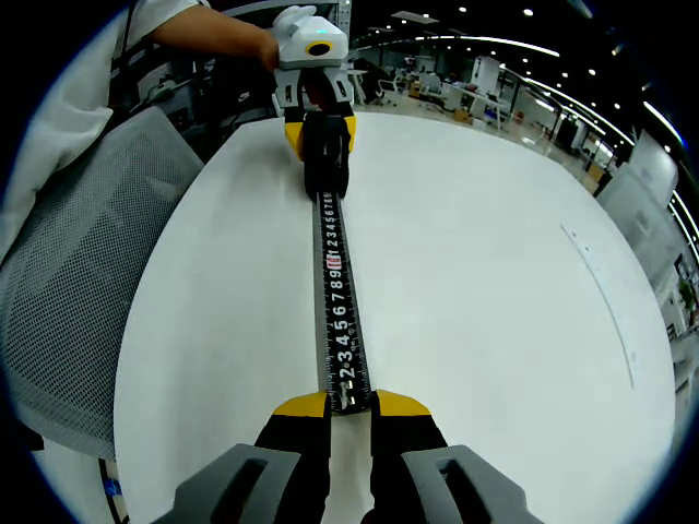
Are the camera and pixel (204, 251) more than 10 inches apart? No
What's the range from the camera to pixel (459, 242)? Answer in inches. 7.8 inches
between pixel (355, 200) and the point at pixel (333, 296) which is further from camera Pixel (355, 200)
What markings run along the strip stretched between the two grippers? It has white numbers and tick marks on a black background, with a red-marked 10.
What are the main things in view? White table, tape measure, two grippers, mesh chair, a person's arm, office background
Give me the range from the camera to pixel (475, 239). Answer in inches. 8.0 inches
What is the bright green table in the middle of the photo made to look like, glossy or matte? The table isn't green; its top is white.
